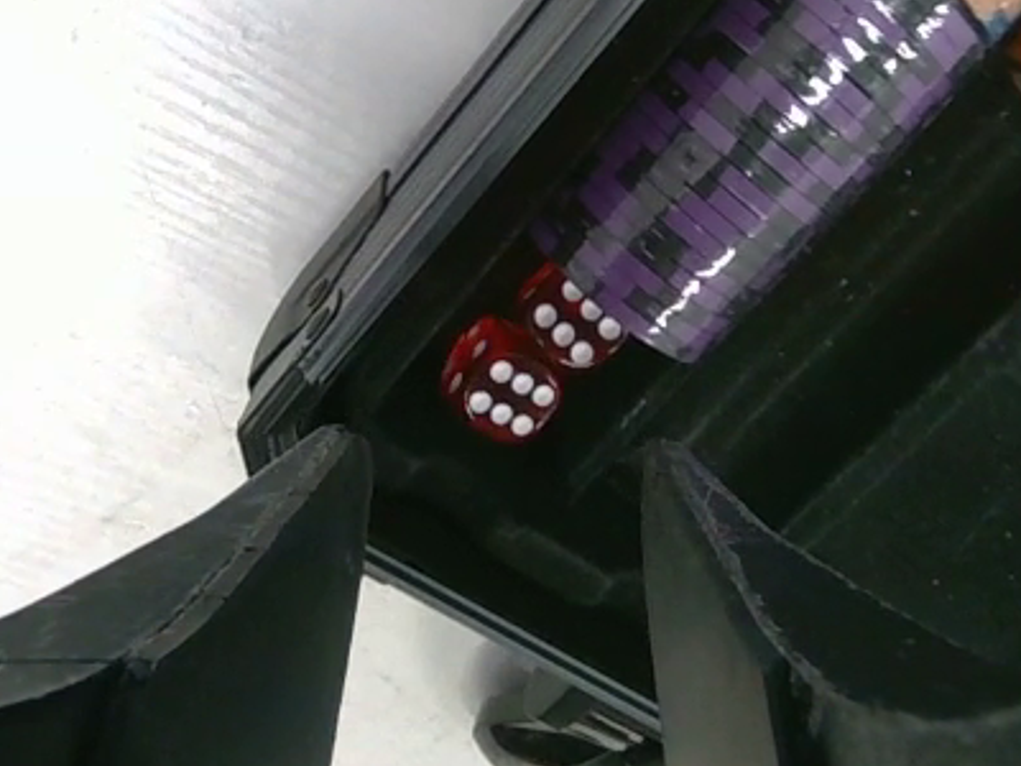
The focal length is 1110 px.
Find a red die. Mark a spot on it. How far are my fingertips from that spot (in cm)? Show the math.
Where the fingertips would meet: pixel (499, 459), depth ≈ 14.9 cm
Red die: pixel (501, 381), depth ≈ 20.0 cm
Ahead = object depth − fingertip depth = 20.0 − 14.9 = 5.1 cm
Right of the fingertips ≈ -0.1 cm
Down from the fingertips ≈ -0.8 cm
Straight-line distance = √(ahead² + right² + down²) = √(5.1² + (-0.1)² + (-0.8)²) = 5.2 cm
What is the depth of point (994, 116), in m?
0.205
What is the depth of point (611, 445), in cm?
20.7
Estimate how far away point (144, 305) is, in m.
0.214
